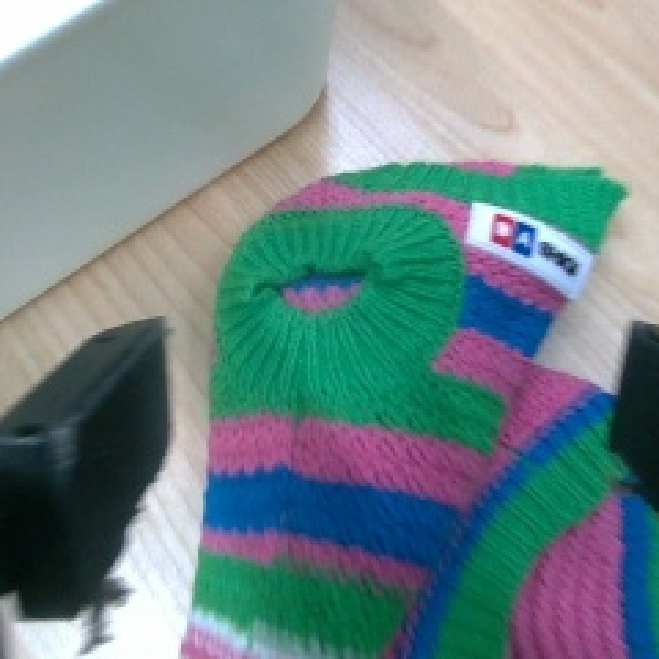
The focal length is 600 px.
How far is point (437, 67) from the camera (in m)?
0.21
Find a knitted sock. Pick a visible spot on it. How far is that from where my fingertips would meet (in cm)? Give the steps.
Where the fingertips would meet: at (378, 363), depth ≈ 11.2 cm
Knitted sock: at (391, 292), depth ≈ 15.2 cm
Forward = object depth - fingertip depth = 15.2 - 11.2 = 4.0 cm
Right of the fingertips ≈ 0.6 cm
Down from the fingertips ≈ -1.6 cm
Total distance = sqrt(forward^2 + right^2 + down^2) = sqrt(4.0^2 + 0.6^2 + (-1.6)^2) = 4.3 cm
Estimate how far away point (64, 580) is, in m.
0.07
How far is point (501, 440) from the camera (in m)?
0.16
